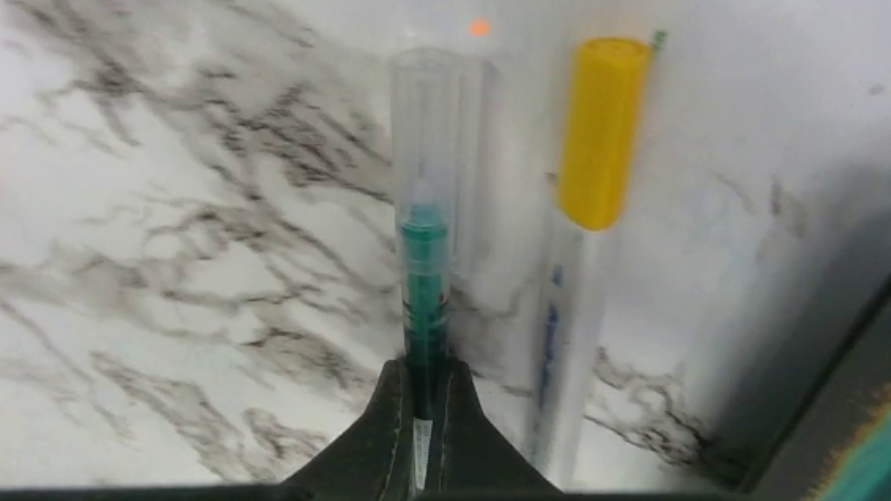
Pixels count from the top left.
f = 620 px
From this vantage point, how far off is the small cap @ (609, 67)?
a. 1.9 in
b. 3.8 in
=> b
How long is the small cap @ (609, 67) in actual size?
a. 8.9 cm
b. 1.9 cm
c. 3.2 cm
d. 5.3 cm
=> c
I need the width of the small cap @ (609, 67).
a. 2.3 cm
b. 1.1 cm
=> b
